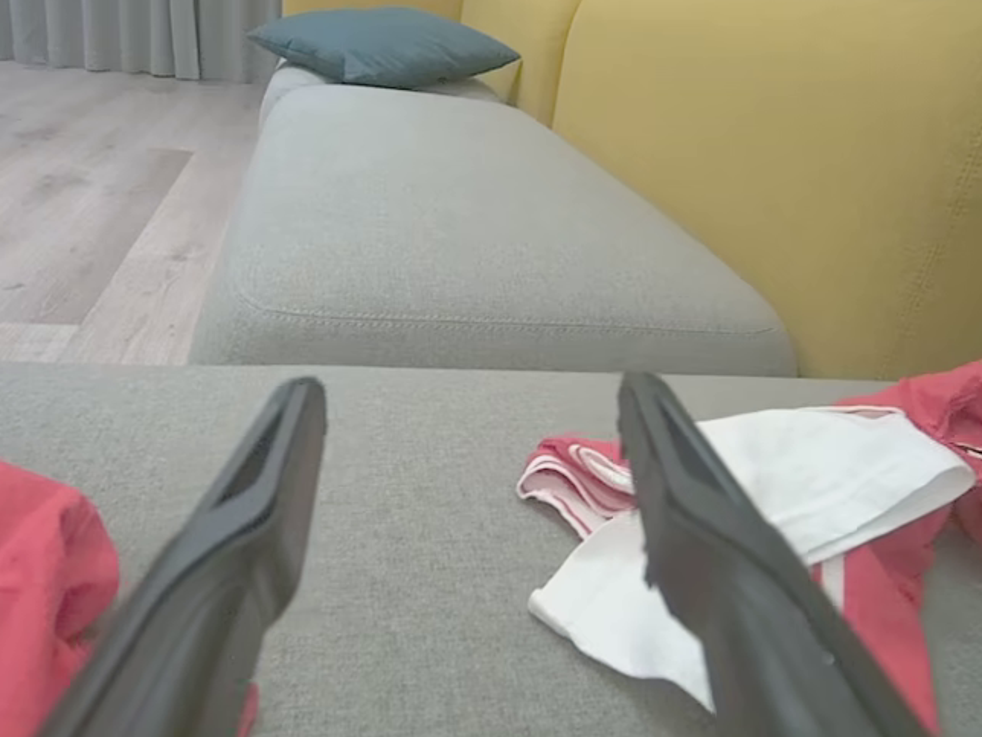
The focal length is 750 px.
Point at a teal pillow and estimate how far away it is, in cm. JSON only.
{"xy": [375, 46], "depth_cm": 162.2}
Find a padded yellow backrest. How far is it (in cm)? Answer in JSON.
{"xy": [930, 135], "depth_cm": 63.3}
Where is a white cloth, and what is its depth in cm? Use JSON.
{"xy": [842, 473], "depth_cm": 30.2}
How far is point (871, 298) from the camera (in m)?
0.69
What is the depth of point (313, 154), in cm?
97.0
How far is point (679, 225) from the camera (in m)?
1.03
